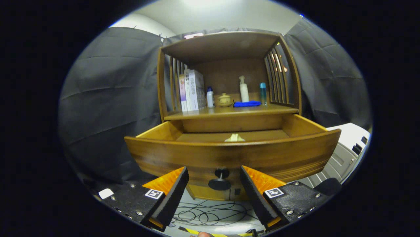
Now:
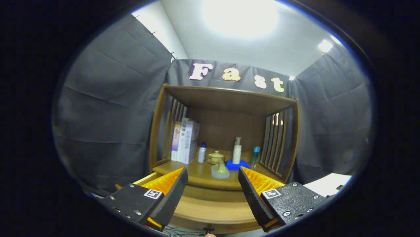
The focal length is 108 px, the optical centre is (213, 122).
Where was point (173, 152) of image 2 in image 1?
[182, 102]
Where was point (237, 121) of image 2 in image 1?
[237, 66]
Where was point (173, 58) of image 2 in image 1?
[162, 38]
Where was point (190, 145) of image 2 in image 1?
[197, 91]
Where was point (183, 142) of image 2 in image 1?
[189, 89]
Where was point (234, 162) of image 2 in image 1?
[243, 100]
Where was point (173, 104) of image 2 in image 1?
[173, 62]
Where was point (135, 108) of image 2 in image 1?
[140, 85]
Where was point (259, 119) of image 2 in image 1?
[258, 62]
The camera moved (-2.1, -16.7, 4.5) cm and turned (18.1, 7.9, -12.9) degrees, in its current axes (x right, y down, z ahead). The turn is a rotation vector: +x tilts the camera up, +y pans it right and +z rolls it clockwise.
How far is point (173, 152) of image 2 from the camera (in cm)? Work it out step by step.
Match in image 1: (182, 102)
Lens distortion: too large to triangulate
Depth by eye ≈ 51.4 cm
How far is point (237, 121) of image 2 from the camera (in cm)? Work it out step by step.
Match in image 1: (237, 66)
Lens distortion: too large to triangulate
Depth by eye ≈ 68.1 cm
